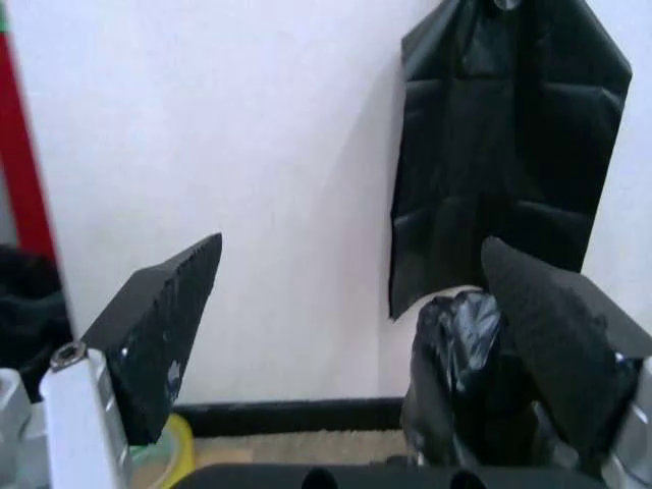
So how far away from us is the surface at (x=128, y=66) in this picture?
The z-distance from the camera to the surface at (x=128, y=66) is 39.5 cm.

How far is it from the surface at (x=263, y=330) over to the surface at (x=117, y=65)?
Measured in 3D, the distance from the surface at (x=263, y=330) to the surface at (x=117, y=65) is 32.8 cm.

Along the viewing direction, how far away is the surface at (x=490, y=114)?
In camera coordinates, the surface at (x=490, y=114) has a depth of 42.4 cm.

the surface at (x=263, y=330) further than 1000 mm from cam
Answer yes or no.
No

